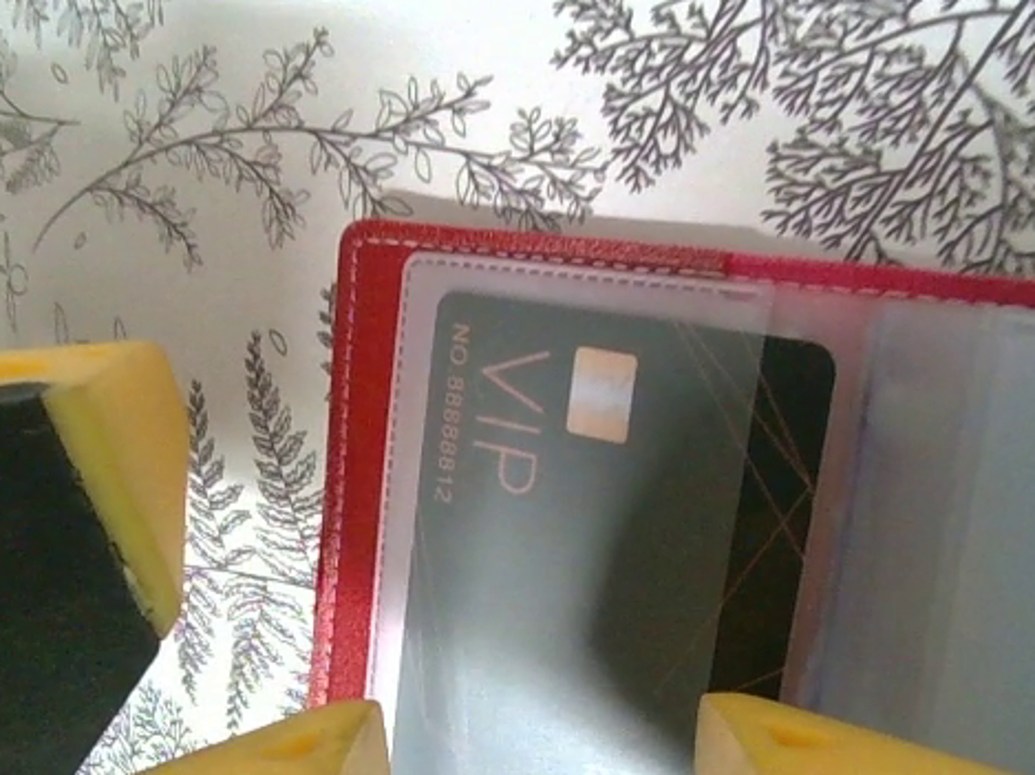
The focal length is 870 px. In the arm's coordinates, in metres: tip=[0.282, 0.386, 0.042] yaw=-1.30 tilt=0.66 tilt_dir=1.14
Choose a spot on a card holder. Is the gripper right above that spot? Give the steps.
Card holder: pixel (537, 645)
Going straight down, the gripper lands at: (634, 670)
Gap right in the picture: about -0.014 m
Gap up in the picture: about 0.002 m
Picture right, in the arm's axes = (cos(yaw), sin(yaw)) = (cos(-1.30), sin(-1.30)) = (0.267, -0.964)
Picture up, in the arm's axes = (-sin(yaw), cos(yaw)) = (0.964, 0.267)
Move = gap right * picture right + gap up * picture up = -0.014 * (0.267, -0.964) + 0.002 * (0.964, 0.267) = (-0.002, 0.014) m
Goal = tip + move = (0.282, 0.386) + (-0.002, 0.014) = (0.280, 0.400) m
Length of the move = sqrt((-0.002)^2 + 0.014^2) = 0.014 m
Lined up (within 0.02 m)? 0.014 < 0.02, so yes
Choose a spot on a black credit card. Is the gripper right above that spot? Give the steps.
Black credit card: pixel (621, 464)
Going straight down, the gripper lands at: (634, 670)
Gap right in the picture: about -0.001 m
Gap up in the picture: about 0.027 m
Picture right, in the arm's axes = (cos(yaw), sin(yaw)) = (cos(-1.30), sin(-1.30)) = (0.267, -0.964)
Picture up, in the arm's axes = (-sin(yaw), cos(yaw)) = (0.964, 0.267)
Move = gap right * picture right + gap up * picture up = -0.001 * (0.267, -0.964) + 0.027 * (0.964, 0.267) = (0.026, 0.008) m
Goal = tip + move = (0.282, 0.386) + (0.026, 0.008) = (0.308, 0.394) m
Length of the move = sqrt(0.026^2 + 0.008^2) = 0.027 m
Lined up (within 0.02 m)? 0.027 >= 0.02, so no
